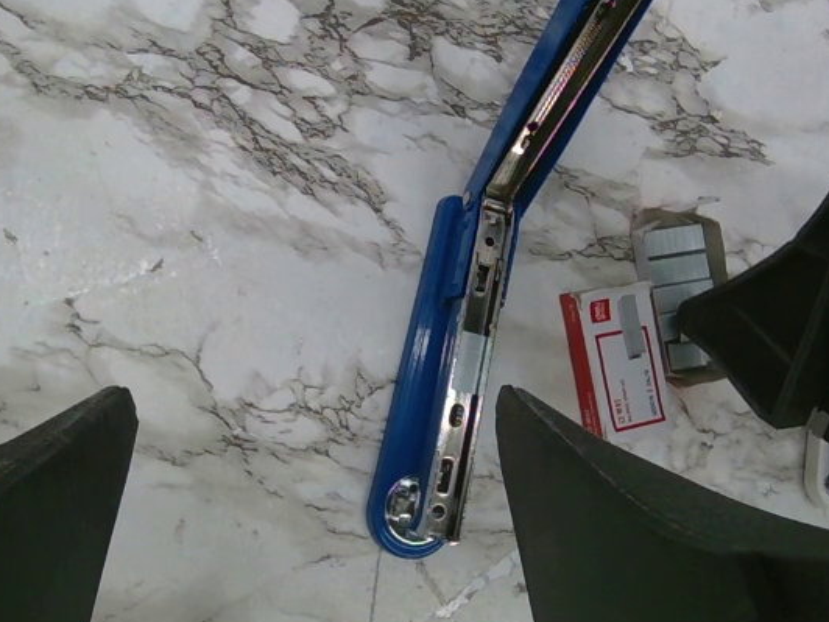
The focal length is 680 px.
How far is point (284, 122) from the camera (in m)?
0.28
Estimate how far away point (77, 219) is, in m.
0.26
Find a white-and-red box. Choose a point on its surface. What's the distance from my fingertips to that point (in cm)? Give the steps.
Where the fingertips would meet: at (312, 402), depth ≈ 14.9 cm
White-and-red box: at (613, 331), depth ≈ 29.4 cm
Ahead = object depth - fingertip depth = 29.4 - 14.9 = 14.5 cm
Right of the fingertips ≈ 12.4 cm
Down from the fingertips ≈ -1.2 cm
Distance = sqrt(ahead^2 + right^2 + down^2) = sqrt(14.5^2 + 12.4^2 + (-1.2)^2) = 19.1 cm
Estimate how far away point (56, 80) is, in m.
0.26
